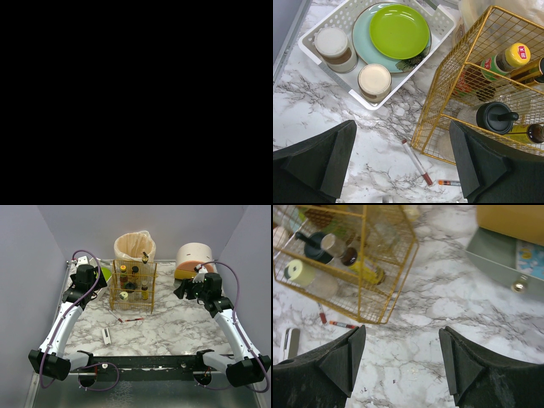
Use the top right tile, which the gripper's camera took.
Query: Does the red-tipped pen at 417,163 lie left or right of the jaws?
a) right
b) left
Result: a
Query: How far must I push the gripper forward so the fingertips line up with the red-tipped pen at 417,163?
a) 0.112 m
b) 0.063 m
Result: b
